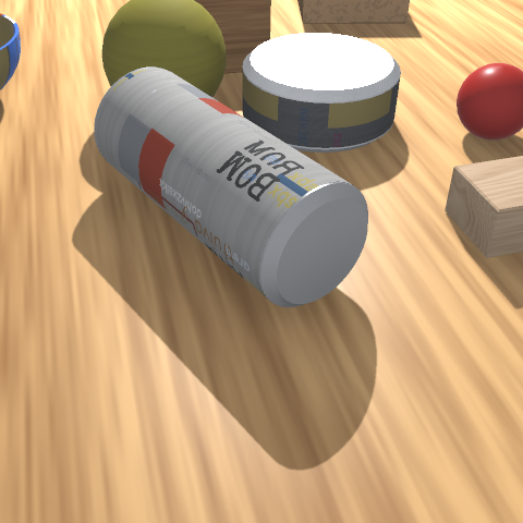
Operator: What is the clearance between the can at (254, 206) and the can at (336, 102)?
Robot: 1.4 inches
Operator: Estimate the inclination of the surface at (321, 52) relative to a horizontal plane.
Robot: 0°
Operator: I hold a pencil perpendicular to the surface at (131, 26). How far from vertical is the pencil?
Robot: 46°
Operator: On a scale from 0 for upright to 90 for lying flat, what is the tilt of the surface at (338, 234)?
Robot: 0°
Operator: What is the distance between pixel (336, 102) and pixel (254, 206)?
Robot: 4.8 inches
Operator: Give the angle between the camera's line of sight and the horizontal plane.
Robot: 38°
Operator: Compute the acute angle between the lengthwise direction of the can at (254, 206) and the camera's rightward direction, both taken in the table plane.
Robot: 52°
